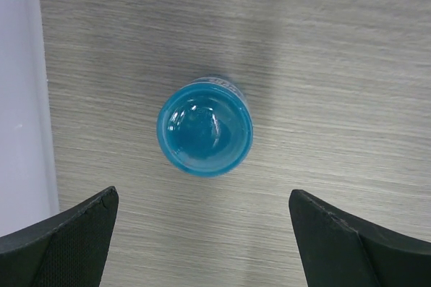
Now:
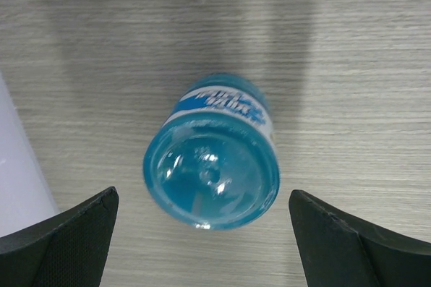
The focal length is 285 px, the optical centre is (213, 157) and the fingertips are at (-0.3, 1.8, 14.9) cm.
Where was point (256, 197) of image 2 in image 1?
[233, 157]
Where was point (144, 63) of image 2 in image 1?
[161, 59]
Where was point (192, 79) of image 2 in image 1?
[194, 76]
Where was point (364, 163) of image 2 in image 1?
[313, 158]
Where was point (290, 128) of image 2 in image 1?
[261, 123]
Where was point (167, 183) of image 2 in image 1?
[173, 132]
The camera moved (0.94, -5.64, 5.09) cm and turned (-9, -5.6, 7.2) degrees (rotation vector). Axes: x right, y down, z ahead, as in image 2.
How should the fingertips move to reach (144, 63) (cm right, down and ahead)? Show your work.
In image 1: (161, 59)
Lens distortion: small
Corrected for the turn = (161, 59) rotated by (9, 5.6, -7.2) degrees = (171, 14)
Parallax in y = 14 - 63 = -49 px
Pixels from centre = 14 - 157 = -143 px
Depth = (focal length * move down - pixels from centre * move ahead) / parallax = (285 * (-5.64) - (-143) * 5.09) / (-49) = (-1607.4 - (-727.87)) / (-49) = -879.53 / (-49) = 17.9 cm
Right of the camera = (x - centre x) * depth / focal length = (144 - 213) * 17.9 / 285 = -4.3 cm
Down from the camera = (y - centre y) * depth / focal length = (63 - 157) * 17.9 / 285 = -5.9 cm
From the fingertips = (right, down, depth) - fingertips = (-4.3, -5.9, 17.9) - (-0.3, 1.8, 14.9) = (-4.0, -7.7, 3.0) cm
Would closing now pinch that exact spot? no
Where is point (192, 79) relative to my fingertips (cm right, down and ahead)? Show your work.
In image 1: (194, 76)
Lens distortion: small
Corrected for the turn = (194, 76) rotated by (9, 5.6, -7.2) degrees = (208, 27)
Parallax in y = 27 - 79 = -52 px
Pixels from centre = 27 - 157 = -130 px
Depth = (focal length * move down - pixels from centre * move ahead) / parallax = (285 * (-5.64) - (-130) * 5.09) / (-52) = (-1607.4 - (-661.7)) / (-52) = -945.7 / (-52) = 18.2 cm
Right of the camera = (x - centre x) * depth / focal length = (192 - 213) * 18.2 / 285 = -1.3 cm
Down from the camera = (y - centre y) * depth / focal length = (79 - 157) * 18.2 / 285 = -5.0 cm
From the fingertips = (right, down, depth) - fingertips = (-1.3, -5.0, 18.2) - (-0.3, 1.8, 14.9) = (-1.0, -6.8, 3.3) cm
Would closing now pinch that exact spot? no
